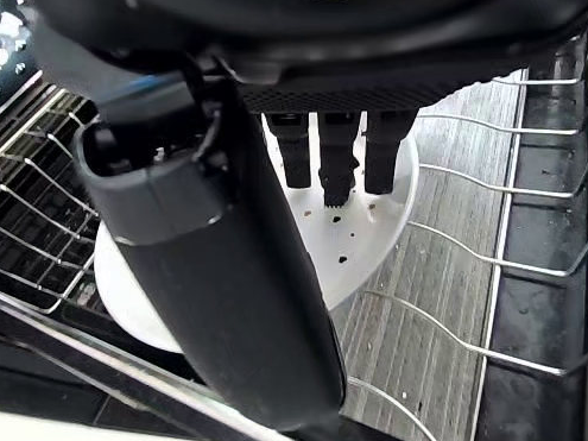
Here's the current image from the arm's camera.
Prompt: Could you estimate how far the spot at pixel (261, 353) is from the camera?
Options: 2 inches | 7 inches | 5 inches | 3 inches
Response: 3 inches

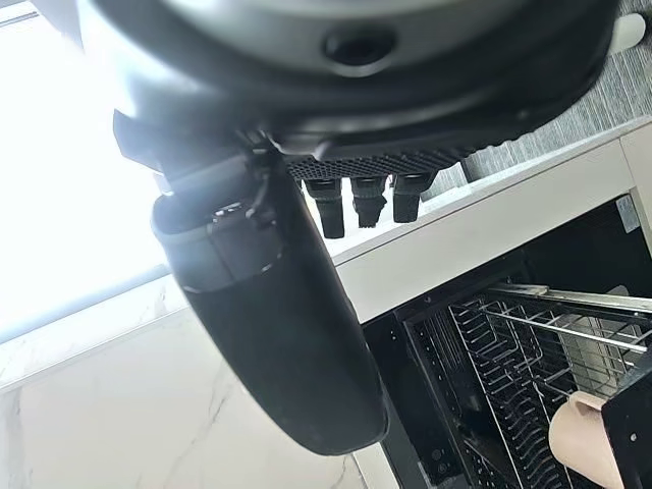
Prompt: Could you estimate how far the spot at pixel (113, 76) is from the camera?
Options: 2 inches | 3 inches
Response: 2 inches

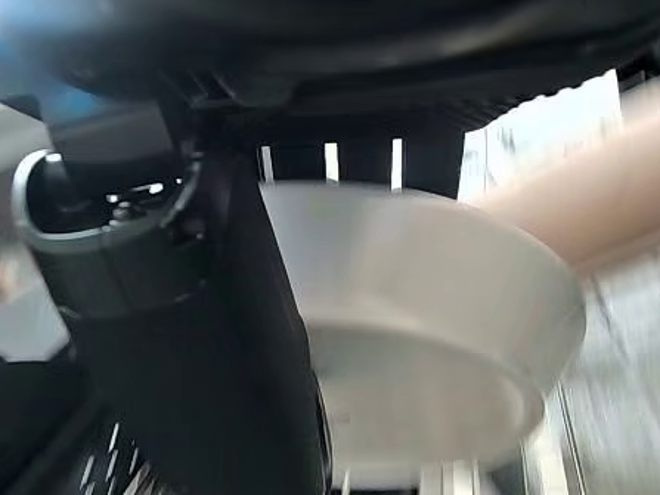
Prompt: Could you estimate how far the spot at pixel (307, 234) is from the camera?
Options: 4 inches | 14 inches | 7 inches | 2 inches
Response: 4 inches

